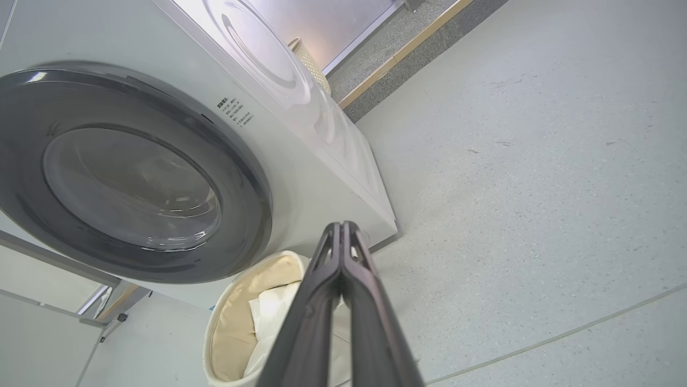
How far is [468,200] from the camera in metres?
0.583

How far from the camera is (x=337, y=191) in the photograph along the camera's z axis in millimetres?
528

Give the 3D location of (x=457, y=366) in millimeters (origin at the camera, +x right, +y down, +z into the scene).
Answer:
(187, 281, 421)

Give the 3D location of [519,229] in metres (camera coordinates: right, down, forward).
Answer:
(0.326, 0.067, 0.478)

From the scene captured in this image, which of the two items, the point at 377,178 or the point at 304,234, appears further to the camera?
the point at 377,178

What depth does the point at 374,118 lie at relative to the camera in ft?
3.500

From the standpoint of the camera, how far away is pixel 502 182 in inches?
21.86

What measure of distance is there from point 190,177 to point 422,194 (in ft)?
1.733

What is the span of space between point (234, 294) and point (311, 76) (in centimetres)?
61.5

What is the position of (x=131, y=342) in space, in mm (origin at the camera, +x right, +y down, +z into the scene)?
(-1238, 880, 1513)

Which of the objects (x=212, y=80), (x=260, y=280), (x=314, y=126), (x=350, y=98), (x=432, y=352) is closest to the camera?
(x=212, y=80)

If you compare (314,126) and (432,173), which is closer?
(314,126)

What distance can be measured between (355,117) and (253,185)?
0.791m

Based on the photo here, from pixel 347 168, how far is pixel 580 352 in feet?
1.523

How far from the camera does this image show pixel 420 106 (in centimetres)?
90.8

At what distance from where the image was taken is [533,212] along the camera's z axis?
479 millimetres

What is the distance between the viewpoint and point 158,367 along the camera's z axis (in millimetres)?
1130

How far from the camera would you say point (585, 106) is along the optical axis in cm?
52.3

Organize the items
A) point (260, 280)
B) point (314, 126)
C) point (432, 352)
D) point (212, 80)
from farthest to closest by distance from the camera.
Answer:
point (260, 280) > point (314, 126) > point (432, 352) > point (212, 80)

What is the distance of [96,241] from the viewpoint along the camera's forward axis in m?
0.543

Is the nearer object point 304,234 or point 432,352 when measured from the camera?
point 432,352

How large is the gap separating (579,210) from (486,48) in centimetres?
65.8

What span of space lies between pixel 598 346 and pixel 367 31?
4.172 ft
